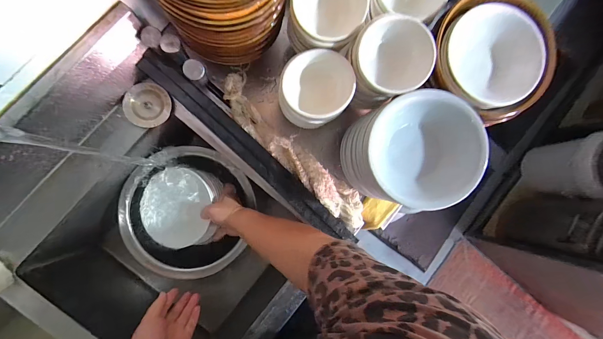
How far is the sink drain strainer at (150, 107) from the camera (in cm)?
51.5
